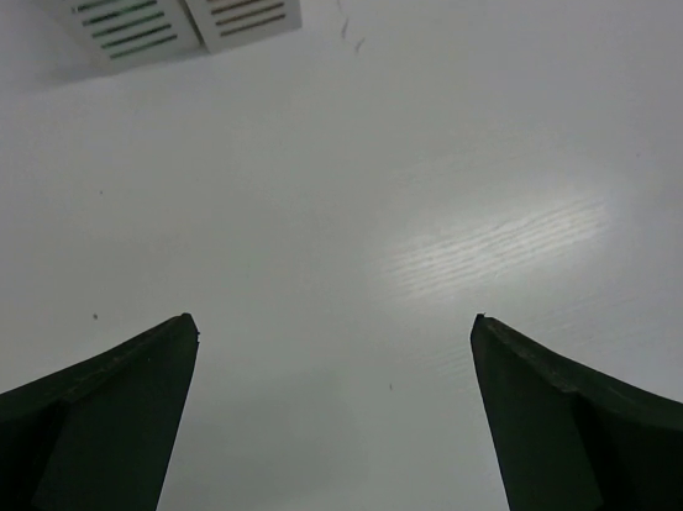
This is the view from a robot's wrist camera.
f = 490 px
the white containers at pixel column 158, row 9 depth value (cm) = 32.2
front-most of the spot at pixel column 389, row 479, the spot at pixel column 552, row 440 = spot at pixel column 552, row 440
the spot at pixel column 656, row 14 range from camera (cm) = 38.4
